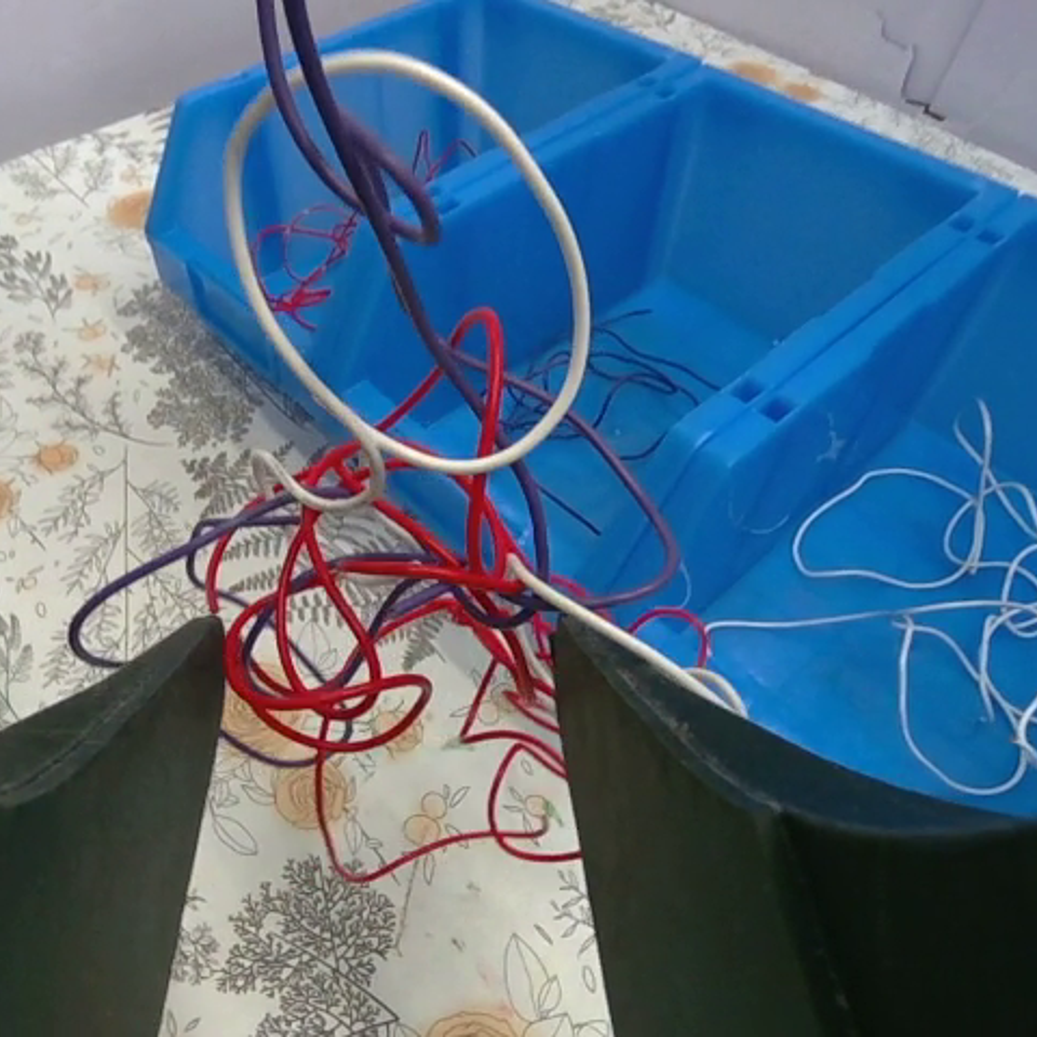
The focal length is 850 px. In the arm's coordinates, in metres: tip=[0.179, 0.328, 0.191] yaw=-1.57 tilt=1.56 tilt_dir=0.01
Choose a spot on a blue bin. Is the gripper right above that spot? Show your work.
Blue bin: at (988, 329)
Going straight down, the gripper lands at: (414, 914)
Gap right in the image ≈ 0.242 m
Gap up in the image ≈ 0.209 m
Image right, in the arm's axes = (cos(yaw), sin(yaw)) = (cos(-1.57), sin(-1.57)) = (0.001, -1.000)
Image up, in the arm's axes = (-sin(yaw), cos(yaw)) = (1.000, 0.001)
Move = gap right * image right + gap up * image up = 0.242 * (0.001, -1.000) + 0.209 * (1.000, 0.001) = (0.209, -0.242) m
New position = tip + move = (0.179, 0.328) + (0.209, -0.242) = (0.388, 0.086) m
Distance to move = sqrt(0.209^2 + (-0.242)^2) = 0.320 m
Lined up (within 0.02 m)? 0.320 >= 0.02, so no
